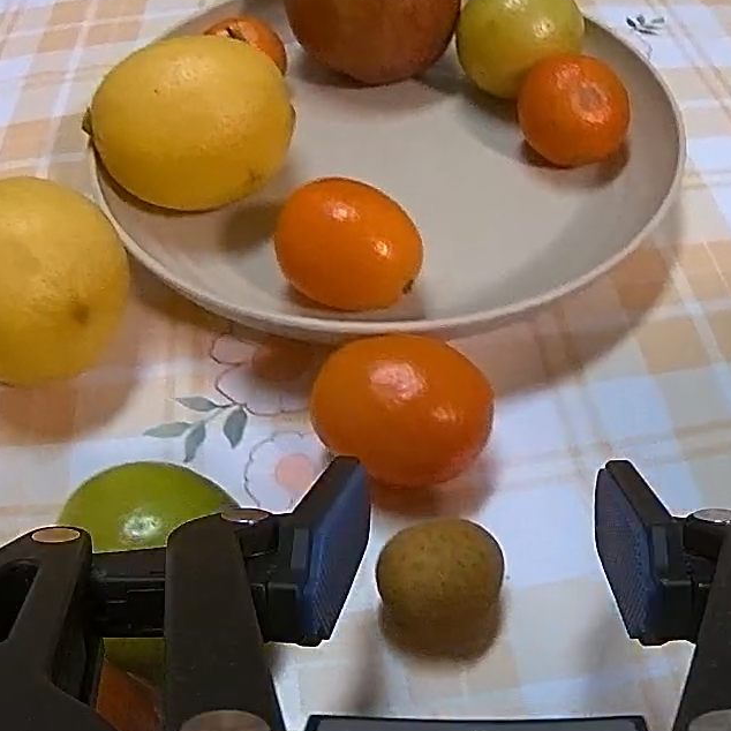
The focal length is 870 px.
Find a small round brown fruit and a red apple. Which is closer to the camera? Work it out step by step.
Small round brown fruit: pixel (441, 579), depth ≈ 17.2 cm
Red apple: pixel (371, 2), depth ≈ 28.7 cm
Depths: 17.2 < 28.7
Closer: small round brown fruit
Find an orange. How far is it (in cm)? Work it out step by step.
Position in the image: (399, 409)
Endpoints: (332, 352), (475, 461)
Apparent span = √((475 − 332)² + (461 − 352)²) = 180 px
Physical span ≈ 4.2 cm
Distance from the camera = focal length × physical span / apparent span = 870 × 4.2 / 180 = 20.3 cm
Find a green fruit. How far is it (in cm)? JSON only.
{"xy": [138, 514], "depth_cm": 15.6}
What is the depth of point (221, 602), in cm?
8.2
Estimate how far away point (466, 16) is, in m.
0.302
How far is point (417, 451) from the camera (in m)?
0.194
